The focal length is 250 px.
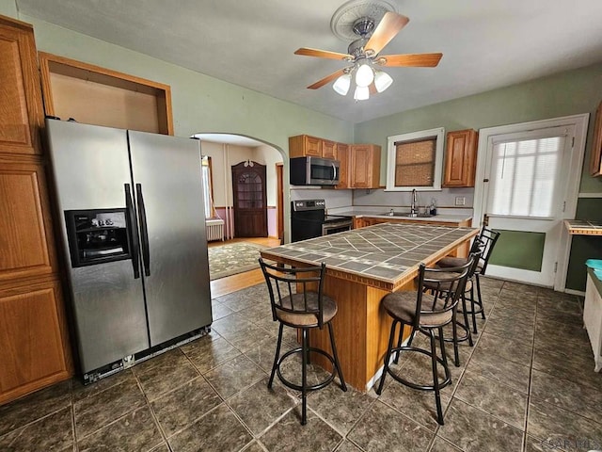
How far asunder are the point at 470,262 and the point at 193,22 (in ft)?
8.96

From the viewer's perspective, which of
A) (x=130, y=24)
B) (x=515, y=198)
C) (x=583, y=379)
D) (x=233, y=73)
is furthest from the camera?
(x=515, y=198)

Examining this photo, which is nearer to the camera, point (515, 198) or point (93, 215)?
point (93, 215)

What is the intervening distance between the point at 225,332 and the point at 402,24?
279 cm

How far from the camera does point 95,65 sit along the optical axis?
2236 millimetres

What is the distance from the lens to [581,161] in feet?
10.0

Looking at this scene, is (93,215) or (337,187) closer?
(93,215)

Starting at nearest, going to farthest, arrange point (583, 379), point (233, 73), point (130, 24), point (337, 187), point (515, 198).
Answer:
point (583, 379) < point (130, 24) < point (233, 73) < point (515, 198) < point (337, 187)

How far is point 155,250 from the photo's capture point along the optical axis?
6.65 feet

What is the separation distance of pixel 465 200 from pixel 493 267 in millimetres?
1113

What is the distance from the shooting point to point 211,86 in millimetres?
3012

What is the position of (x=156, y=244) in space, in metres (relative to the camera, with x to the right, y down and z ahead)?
(-1.17, 0.15, 2.03)

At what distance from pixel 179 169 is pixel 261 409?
187 cm

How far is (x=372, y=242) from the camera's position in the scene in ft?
6.99

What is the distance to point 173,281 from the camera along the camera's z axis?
2146 mm

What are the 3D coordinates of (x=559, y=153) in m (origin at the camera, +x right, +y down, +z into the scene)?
(3.31, -0.92, 3.21)

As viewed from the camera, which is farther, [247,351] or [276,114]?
[276,114]

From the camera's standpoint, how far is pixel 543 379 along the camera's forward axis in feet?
5.74

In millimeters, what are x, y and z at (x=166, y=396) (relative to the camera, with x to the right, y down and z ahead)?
(-902, 1140, 1671)

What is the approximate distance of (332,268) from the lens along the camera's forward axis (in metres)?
1.42

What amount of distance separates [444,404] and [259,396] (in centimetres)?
117

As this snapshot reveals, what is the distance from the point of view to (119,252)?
6.16ft

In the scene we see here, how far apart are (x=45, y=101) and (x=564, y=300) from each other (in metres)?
5.54
